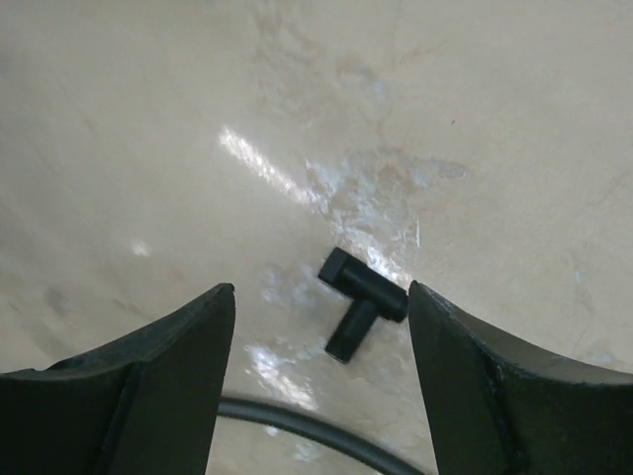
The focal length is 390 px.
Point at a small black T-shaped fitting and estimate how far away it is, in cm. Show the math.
Location: (377, 296)
Opposite edges: (325, 348), (376, 272)
Apparent span = sqrt((376 - 325)**2 + (348 - 272)**2) = 92 px
True span ~ 6.0 cm
Depth = focal length * true span / apparent span = 390 * 6.0 / 92 = 25.4 cm
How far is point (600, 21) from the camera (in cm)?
29.1
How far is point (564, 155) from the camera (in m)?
0.279
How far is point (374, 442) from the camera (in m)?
0.262
